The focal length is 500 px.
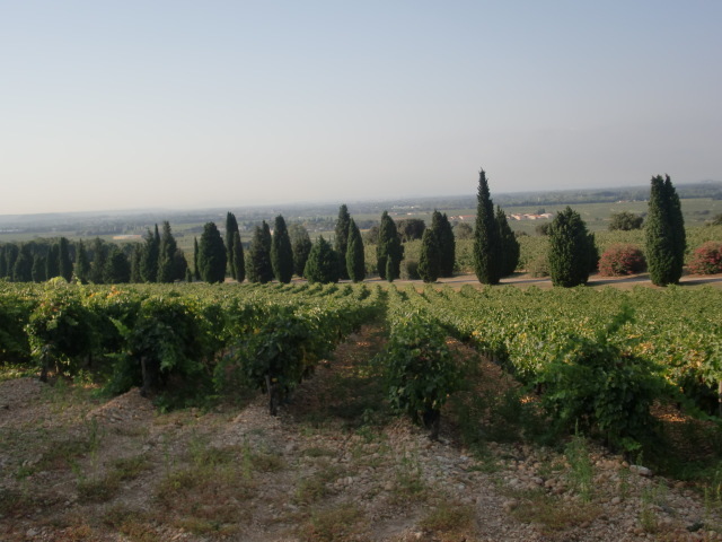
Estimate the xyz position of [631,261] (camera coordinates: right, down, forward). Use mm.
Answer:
(22810, -810, 42500)

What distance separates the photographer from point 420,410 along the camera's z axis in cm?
835

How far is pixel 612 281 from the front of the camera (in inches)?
1596

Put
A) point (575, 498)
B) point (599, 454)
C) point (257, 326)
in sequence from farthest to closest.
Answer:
point (257, 326) → point (599, 454) → point (575, 498)

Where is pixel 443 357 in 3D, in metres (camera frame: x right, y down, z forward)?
(1.42, 1.47, 8.60)

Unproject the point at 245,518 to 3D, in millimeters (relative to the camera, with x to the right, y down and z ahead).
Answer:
(-1356, 2903, 5902)

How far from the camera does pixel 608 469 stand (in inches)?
275

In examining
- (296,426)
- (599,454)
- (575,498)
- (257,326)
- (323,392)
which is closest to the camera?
(575,498)

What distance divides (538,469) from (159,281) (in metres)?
57.6

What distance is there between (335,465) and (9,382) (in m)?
9.06

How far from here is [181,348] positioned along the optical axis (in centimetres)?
1116

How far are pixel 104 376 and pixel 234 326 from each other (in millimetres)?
3487

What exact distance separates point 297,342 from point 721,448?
724cm

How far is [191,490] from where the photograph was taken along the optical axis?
6.52 metres

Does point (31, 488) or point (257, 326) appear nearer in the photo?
point (31, 488)

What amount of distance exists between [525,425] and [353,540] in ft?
14.3

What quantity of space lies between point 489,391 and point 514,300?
17.6 metres

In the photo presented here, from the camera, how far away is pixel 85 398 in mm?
10891

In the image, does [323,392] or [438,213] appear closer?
[323,392]

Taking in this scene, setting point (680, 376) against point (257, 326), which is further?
point (257, 326)

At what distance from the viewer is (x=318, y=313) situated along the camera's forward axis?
1452 centimetres

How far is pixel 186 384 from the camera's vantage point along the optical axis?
11.6 metres

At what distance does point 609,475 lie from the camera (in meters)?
6.73
